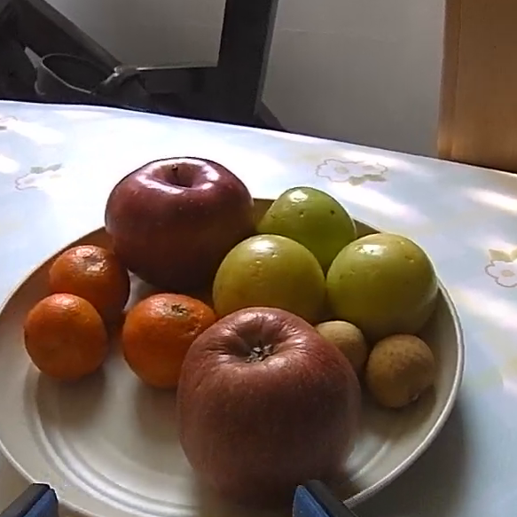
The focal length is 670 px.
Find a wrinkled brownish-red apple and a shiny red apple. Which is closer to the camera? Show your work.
Wrinkled brownish-red apple: pixel (268, 403), depth: about 19.6 cm
Shiny red apple: pixel (179, 222), depth: about 28.5 cm
Depths: 19.6 < 28.5
Answer: wrinkled brownish-red apple
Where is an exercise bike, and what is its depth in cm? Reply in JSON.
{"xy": [66, 28], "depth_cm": 87.9}
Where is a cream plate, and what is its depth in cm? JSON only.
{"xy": [100, 447], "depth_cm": 25.7}
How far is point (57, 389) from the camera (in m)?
0.28
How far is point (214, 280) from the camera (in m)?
0.28
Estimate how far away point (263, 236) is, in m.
0.27
